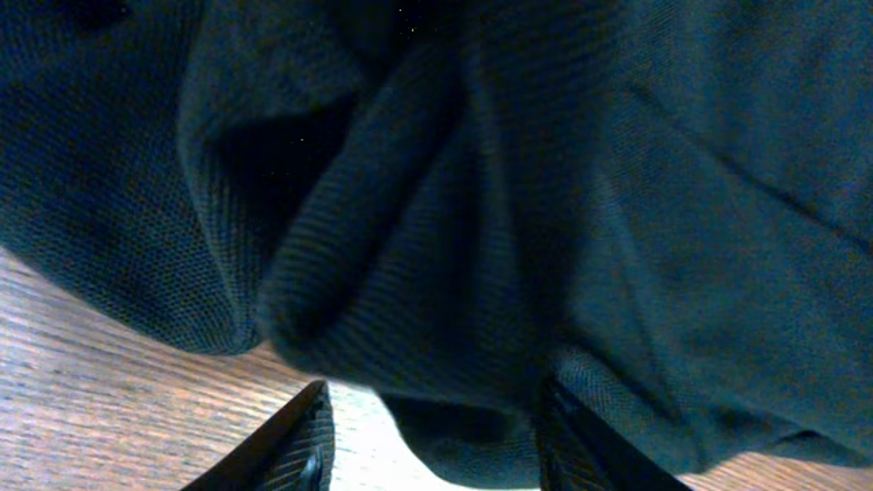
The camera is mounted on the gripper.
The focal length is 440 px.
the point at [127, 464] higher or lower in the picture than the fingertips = lower
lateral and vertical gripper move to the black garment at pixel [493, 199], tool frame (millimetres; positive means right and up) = [13, 37]
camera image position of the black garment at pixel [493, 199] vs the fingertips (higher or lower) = higher
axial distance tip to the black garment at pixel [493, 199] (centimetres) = 2.5
